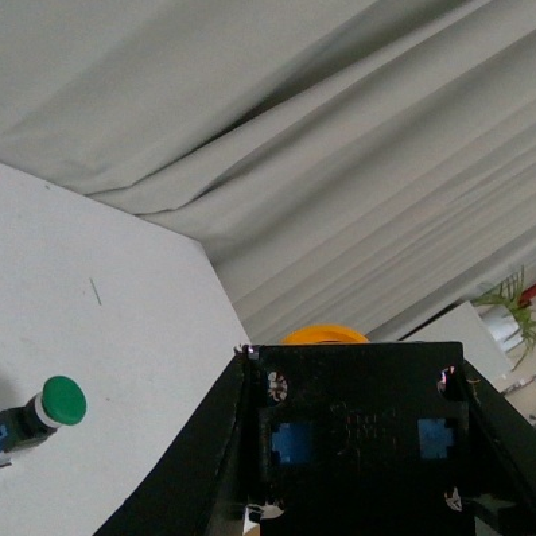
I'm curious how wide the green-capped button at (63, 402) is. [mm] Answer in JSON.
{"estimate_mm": 32}
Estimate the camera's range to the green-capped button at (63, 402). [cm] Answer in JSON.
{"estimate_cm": 38.5}
